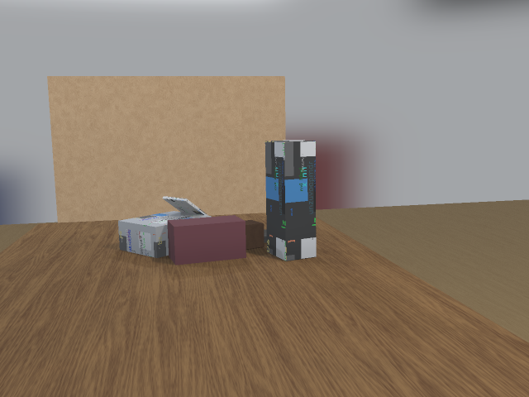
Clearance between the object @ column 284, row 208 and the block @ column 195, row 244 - 3.5 centimeters
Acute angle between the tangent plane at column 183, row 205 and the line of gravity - 55 degrees
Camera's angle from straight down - 82 degrees
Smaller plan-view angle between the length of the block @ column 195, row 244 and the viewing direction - 71 degrees
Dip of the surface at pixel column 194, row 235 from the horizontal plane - 90 degrees
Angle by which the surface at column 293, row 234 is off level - 90 degrees
